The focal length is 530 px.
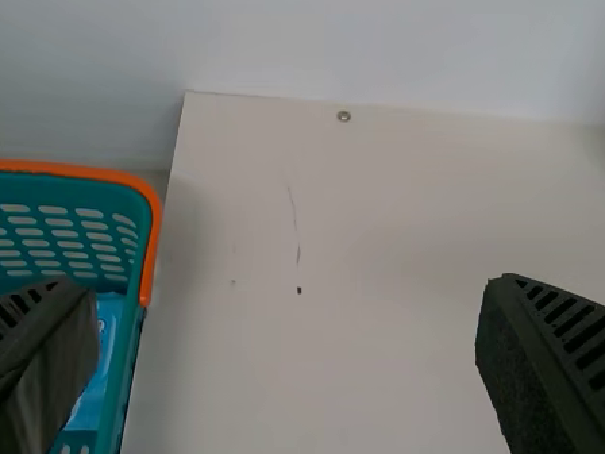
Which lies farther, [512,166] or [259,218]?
[512,166]

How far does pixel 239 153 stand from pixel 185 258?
0.415 feet

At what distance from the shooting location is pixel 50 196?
0.478 meters

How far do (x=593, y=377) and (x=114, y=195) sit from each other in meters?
0.439

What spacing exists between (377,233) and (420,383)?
0.144m

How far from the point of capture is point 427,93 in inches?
22.04

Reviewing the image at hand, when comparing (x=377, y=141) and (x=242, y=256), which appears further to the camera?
(x=377, y=141)

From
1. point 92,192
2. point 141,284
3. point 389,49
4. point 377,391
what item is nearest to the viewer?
point 141,284

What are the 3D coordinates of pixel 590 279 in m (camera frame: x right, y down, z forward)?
(0.272, 0.049, 0.482)

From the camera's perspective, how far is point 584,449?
0.068m

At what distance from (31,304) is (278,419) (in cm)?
33.2

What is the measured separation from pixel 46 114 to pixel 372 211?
381 mm

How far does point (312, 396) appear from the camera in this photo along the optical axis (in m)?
0.413

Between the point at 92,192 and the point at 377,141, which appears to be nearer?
the point at 92,192

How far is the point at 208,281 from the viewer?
460 millimetres

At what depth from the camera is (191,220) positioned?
1.608 ft

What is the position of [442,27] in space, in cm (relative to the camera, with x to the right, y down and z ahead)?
(13.1, -18.6, 49.1)

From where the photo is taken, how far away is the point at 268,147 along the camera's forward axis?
1.767ft

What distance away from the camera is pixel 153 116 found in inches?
23.62

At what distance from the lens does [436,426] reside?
1.331ft

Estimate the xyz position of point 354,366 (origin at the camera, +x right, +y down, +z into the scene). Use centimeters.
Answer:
(4.3, 11.4, 42.7)

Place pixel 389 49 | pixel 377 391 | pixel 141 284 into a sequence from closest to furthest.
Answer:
pixel 141 284
pixel 377 391
pixel 389 49

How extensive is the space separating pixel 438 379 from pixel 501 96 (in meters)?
0.312
